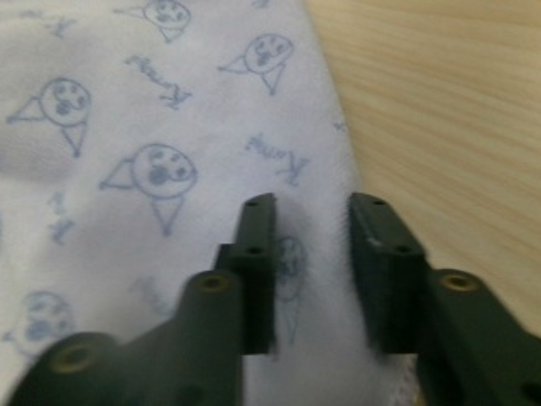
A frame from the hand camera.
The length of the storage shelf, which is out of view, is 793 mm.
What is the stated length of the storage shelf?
The stated length of the storage shelf is 793 mm.
depth from camera for the cloth seen at x=92, y=127
In millimeters, please.
146 millimeters.
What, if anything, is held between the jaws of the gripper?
Nothing appears to be held
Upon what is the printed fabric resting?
A light wood-grain surface
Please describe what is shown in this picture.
A white cloth printed with blue cartoon animal faces and lettering lies on a light wood-grain surface, with the two dark jaws of a gripper positioned above it near its edge.
